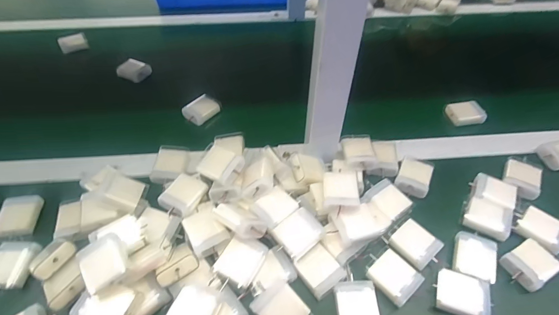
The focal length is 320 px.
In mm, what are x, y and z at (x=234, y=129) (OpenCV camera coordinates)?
(-114, -73, 824)

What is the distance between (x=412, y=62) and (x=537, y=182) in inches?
42.03

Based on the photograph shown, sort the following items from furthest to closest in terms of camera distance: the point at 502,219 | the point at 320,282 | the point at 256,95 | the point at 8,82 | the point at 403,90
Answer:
the point at 403,90, the point at 8,82, the point at 256,95, the point at 502,219, the point at 320,282

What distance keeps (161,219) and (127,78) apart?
1.077 ft

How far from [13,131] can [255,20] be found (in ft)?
2.587

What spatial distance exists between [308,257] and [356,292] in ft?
0.203

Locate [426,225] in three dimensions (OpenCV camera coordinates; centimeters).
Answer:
(17.9, 8.2, 39.0)

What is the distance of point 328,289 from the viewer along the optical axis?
1.112ft

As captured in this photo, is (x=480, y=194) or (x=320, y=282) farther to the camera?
(x=480, y=194)

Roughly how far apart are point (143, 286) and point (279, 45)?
23.90 inches

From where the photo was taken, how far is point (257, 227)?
1.151 feet

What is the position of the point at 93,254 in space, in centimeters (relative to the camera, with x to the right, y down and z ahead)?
(-18.6, 9.7, 32.4)

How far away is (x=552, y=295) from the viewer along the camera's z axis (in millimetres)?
338

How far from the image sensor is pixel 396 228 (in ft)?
1.260

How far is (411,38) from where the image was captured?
1282mm

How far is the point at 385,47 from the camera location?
1298mm

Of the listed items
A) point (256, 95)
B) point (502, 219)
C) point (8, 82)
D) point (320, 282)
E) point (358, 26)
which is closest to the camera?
point (358, 26)

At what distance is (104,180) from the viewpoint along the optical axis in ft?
1.224

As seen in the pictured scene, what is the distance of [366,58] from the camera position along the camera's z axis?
1.329m

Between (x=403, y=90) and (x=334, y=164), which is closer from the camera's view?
(x=334, y=164)

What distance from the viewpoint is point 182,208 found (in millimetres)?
382

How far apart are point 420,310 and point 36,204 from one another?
1.554 ft

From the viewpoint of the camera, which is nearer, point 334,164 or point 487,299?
point 487,299
